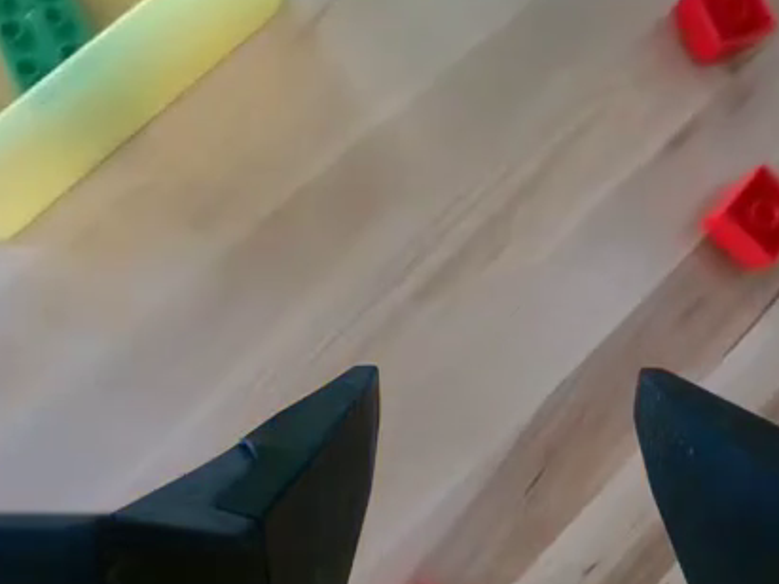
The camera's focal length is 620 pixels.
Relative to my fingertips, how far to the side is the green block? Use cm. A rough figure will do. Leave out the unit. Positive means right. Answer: -18
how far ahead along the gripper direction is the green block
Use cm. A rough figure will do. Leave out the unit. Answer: 16
